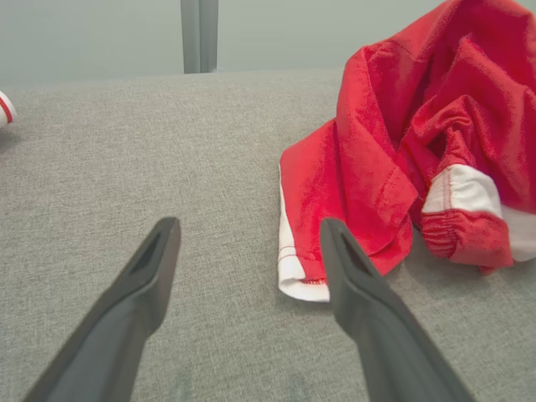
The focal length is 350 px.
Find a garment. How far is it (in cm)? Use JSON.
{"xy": [452, 152], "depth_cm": 17.0}
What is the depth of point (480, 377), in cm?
15.5
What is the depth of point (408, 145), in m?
0.19
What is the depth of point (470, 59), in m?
0.16
